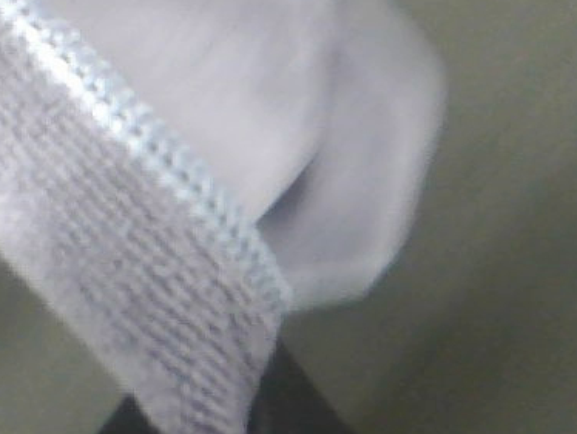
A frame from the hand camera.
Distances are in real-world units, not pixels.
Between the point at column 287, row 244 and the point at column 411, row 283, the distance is 49 mm.
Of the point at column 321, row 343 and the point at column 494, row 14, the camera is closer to the point at column 321, row 343.
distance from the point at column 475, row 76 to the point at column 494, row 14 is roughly 31 mm
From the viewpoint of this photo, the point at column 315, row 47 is 305 mm away.
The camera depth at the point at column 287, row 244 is 288 mm.
